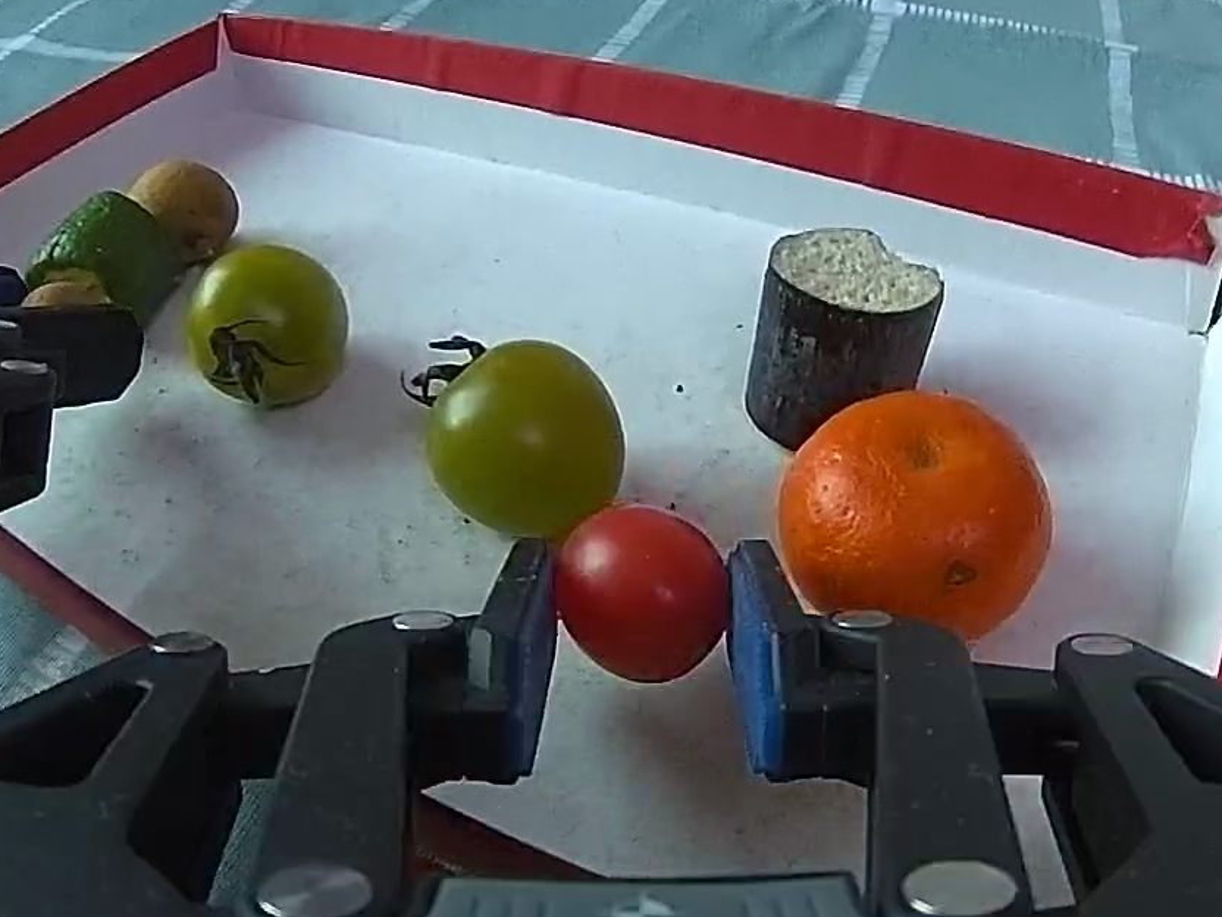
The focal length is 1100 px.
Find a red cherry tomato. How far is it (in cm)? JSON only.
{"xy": [638, 576], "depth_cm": 13.4}
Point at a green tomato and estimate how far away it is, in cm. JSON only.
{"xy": [523, 444], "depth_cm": 18.8}
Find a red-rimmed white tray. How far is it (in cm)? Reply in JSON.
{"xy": [491, 193], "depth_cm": 30.1}
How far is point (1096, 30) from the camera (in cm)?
40.7
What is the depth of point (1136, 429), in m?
0.21
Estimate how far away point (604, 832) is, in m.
0.15
